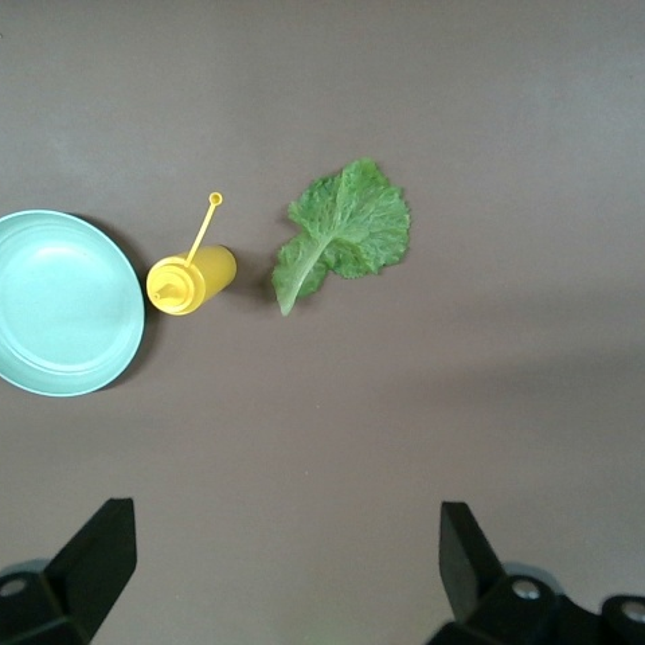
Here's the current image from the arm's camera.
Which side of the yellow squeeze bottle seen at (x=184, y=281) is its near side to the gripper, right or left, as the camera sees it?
right

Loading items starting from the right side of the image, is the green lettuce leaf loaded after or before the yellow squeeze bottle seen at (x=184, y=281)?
before

